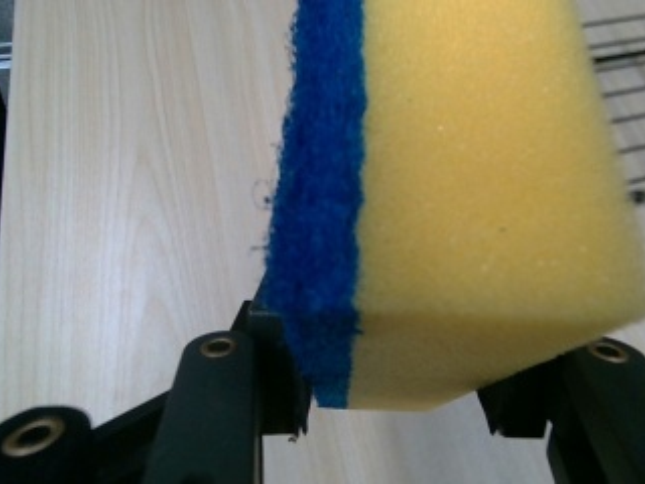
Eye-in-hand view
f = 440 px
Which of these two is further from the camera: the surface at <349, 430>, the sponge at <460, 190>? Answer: The surface at <349, 430>
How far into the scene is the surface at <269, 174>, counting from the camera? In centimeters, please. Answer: 24.4 cm
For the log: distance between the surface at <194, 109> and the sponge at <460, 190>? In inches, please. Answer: 9.7 in
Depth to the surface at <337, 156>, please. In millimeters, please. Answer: 45 mm
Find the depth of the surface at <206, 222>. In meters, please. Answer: 0.230 m
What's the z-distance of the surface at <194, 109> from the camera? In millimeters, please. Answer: 263 mm
